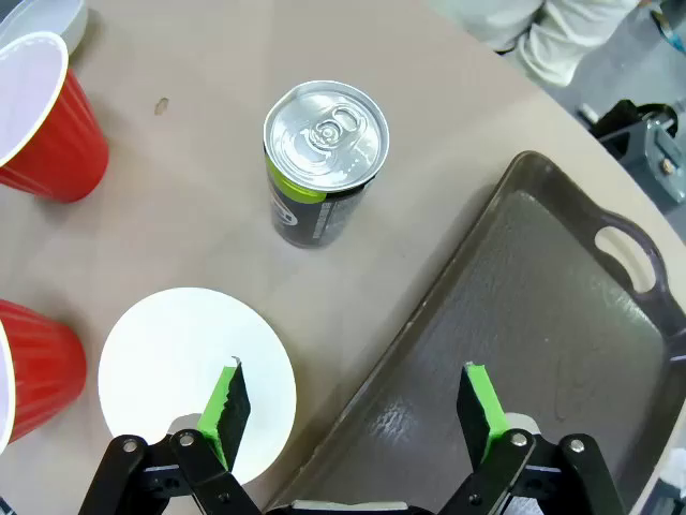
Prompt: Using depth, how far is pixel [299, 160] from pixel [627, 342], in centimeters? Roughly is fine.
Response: 32 cm

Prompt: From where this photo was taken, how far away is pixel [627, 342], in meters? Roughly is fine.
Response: 0.28 m

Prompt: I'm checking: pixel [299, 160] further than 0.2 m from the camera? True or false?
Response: false

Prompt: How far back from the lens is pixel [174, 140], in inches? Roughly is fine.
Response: 10 in

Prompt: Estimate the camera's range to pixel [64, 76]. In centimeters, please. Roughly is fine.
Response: 15 cm

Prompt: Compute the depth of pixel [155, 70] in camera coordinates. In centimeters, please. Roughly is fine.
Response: 27 cm

